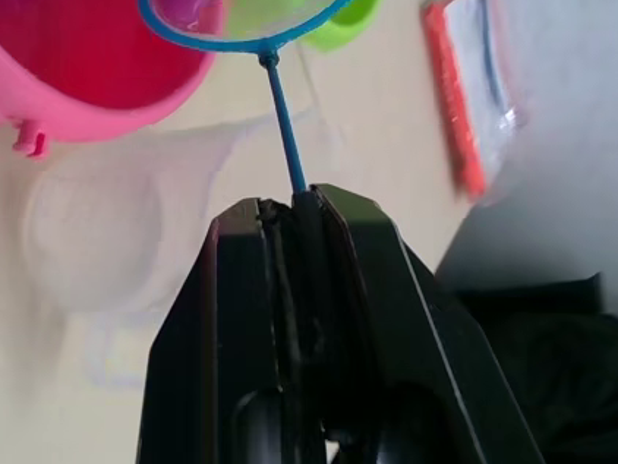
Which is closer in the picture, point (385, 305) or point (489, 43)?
point (385, 305)

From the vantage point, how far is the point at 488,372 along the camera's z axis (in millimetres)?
63

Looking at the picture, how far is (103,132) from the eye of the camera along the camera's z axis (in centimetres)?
17.3

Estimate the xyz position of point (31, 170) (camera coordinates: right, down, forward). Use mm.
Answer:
(-117, -26, 230)

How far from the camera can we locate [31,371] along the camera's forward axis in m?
0.240

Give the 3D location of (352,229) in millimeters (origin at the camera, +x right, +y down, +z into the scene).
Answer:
(5, 0, 72)

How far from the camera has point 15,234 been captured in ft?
0.758

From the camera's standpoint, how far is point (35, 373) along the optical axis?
0.793 ft

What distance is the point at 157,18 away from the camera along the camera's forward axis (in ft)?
0.562

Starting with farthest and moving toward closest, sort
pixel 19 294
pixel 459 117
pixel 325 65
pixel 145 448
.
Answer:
pixel 459 117
pixel 325 65
pixel 19 294
pixel 145 448

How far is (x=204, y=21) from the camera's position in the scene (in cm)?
18.3

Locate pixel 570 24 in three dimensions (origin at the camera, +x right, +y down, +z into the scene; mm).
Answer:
(319, -256, 721)

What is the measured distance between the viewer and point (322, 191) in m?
0.086

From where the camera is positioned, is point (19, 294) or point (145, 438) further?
point (19, 294)

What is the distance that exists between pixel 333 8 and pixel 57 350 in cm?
18.6

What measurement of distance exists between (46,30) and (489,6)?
630 millimetres

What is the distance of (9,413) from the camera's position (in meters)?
0.233

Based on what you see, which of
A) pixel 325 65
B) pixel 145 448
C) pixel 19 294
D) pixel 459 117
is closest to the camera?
pixel 145 448

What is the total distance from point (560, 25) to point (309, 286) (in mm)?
771

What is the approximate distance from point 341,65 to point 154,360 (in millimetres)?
407

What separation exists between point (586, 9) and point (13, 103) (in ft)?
2.395
